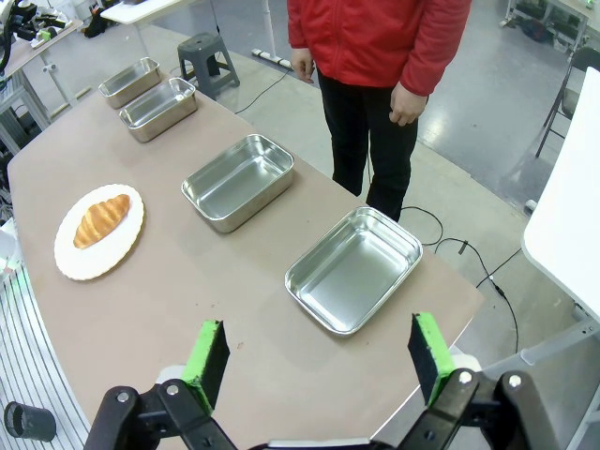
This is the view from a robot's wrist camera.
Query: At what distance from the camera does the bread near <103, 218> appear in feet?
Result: I'd say 2 ft.
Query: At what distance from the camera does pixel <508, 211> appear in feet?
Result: I'd say 5 ft.
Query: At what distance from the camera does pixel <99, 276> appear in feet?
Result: I'd say 2 ft.
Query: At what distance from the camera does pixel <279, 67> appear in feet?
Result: I'd say 8 ft.
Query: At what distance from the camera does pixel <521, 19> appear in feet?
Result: I'd say 10 ft.
